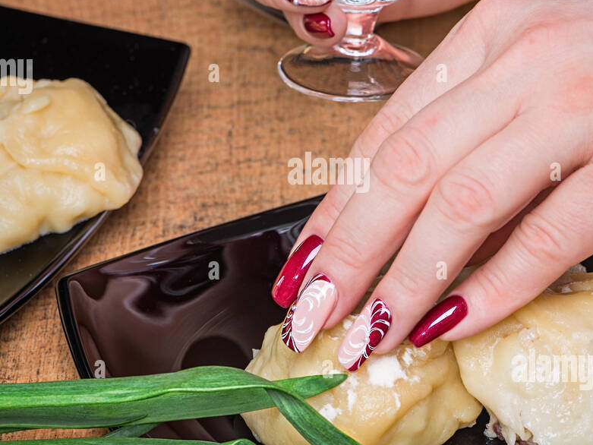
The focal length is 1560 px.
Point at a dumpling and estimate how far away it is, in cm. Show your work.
Location: (367, 396)
Edge pixels: (249, 370), (479, 405)
Span in pixels = sqrt((479 - 249)^2 + (405 - 370)^2) = 233 px
Physical span: about 6.1 cm
Depth = focal length * physical span / span in pixels = 1560 * 6.1 / 233 = 40.8 cm
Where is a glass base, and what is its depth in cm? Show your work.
Location: (348, 71)
Edge pixels: (279, 73), (417, 67)
Span in pixels = sqrt((417 - 279)^2 + (73 - 67)^2) = 138 px
Physical span: about 4.8 cm
Depth = focal length * physical span / span in pixels = 1560 * 4.8 / 138 = 54.3 cm
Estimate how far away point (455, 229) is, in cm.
39.9
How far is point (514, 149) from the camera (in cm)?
39.4
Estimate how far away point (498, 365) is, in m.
0.41
